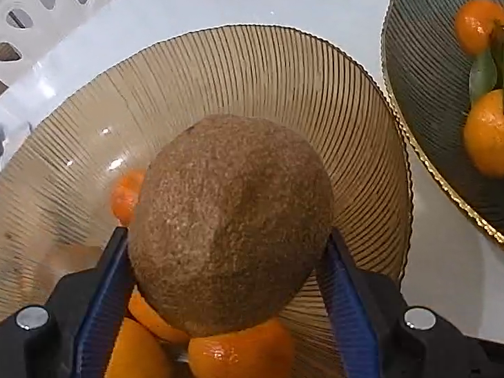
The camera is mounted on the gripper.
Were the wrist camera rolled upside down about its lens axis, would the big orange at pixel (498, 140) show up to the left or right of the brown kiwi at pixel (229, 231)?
Left
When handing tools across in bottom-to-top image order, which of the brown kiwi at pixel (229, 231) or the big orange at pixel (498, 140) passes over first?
The brown kiwi
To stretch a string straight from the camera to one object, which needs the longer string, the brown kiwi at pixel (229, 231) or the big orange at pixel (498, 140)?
The big orange
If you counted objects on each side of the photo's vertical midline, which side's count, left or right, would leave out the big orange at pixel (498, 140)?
Left
